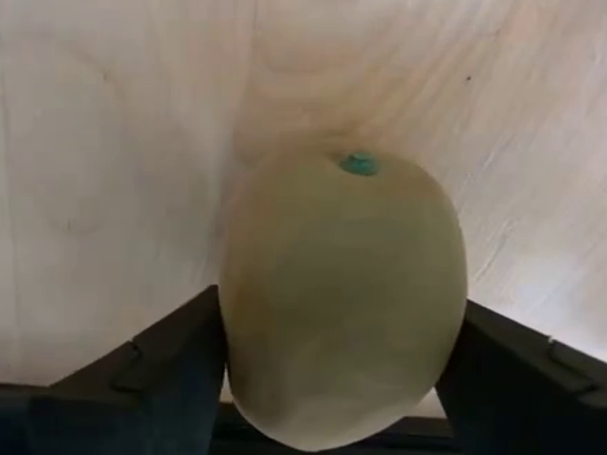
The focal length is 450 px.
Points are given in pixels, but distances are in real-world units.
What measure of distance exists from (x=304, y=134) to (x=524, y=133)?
0.175ft

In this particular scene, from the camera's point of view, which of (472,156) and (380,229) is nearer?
(380,229)

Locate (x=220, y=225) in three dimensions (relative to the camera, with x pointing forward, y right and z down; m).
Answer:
(0.111, -0.021, -0.001)

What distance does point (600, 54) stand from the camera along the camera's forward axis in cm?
10.1

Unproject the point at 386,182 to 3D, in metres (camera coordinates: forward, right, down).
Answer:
(0.081, 0.015, -0.008)

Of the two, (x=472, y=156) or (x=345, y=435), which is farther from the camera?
(x=472, y=156)

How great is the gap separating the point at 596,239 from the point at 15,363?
0.577ft

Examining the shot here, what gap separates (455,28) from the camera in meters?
0.092

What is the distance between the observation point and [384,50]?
0.093 meters

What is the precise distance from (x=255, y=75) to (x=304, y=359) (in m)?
0.057

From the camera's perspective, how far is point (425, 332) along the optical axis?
82mm

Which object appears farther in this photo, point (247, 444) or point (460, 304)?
point (247, 444)

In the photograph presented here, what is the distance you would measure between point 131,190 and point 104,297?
0.117ft

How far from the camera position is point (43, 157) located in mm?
94

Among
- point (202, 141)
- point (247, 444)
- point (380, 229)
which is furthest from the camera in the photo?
point (247, 444)

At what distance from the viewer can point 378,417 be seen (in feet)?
0.289

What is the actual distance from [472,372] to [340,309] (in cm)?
2.7

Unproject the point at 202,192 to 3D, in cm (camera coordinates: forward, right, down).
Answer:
(10.5, -2.4, -0.8)

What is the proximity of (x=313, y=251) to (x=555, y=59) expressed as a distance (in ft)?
0.232

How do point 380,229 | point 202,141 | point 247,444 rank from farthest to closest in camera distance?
1. point 247,444
2. point 202,141
3. point 380,229

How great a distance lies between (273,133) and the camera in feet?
0.326

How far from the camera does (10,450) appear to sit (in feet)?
0.114

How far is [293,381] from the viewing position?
8.3cm
